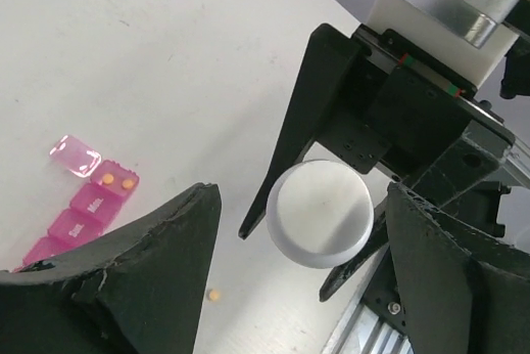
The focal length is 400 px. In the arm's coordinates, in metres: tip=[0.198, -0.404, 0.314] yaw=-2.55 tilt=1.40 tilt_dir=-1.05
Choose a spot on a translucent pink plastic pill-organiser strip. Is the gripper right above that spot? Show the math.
Translucent pink plastic pill-organiser strip: at (99, 200)
Where the gripper would land: (182, 296)
Offset right in the picture ≈ -0.090 m
Offset up in the picture ≈ 0.075 m
Picture right, in the arm's axes = (cos(yaw), sin(yaw)) = (cos(-2.55), sin(-2.55)) = (-0.830, -0.558)
Picture up, in the arm's axes = (-sin(yaw), cos(yaw)) = (0.558, -0.830)
Move = offset right × picture right + offset up × picture up = -0.090 × (-0.830, -0.558) + 0.075 × (0.558, -0.830) = (0.117, -0.012) m
Goal = tip + move = (0.198, -0.404) + (0.117, -0.012) = (0.315, -0.416) m
Length of the move = √(0.117² + (-0.012)²) = 0.118 m
Lined up (within 0.02 m)? 0.118 ≥ 0.02, so no
